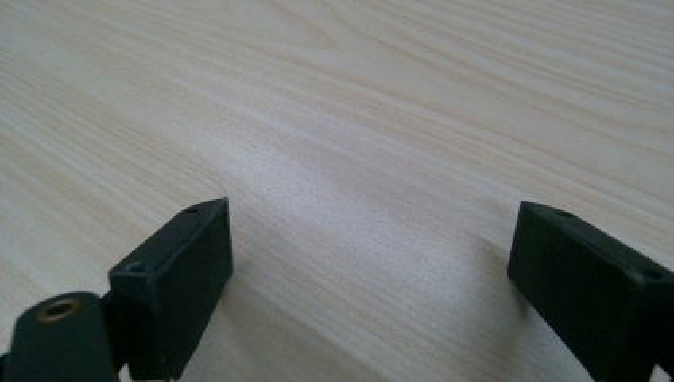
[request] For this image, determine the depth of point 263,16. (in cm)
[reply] 15.8
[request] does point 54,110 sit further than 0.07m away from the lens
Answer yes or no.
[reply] yes
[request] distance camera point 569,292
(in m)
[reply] 0.064
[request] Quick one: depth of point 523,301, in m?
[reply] 0.098
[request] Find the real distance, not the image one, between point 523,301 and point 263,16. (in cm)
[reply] 15.4
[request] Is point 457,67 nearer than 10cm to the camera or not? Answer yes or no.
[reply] no
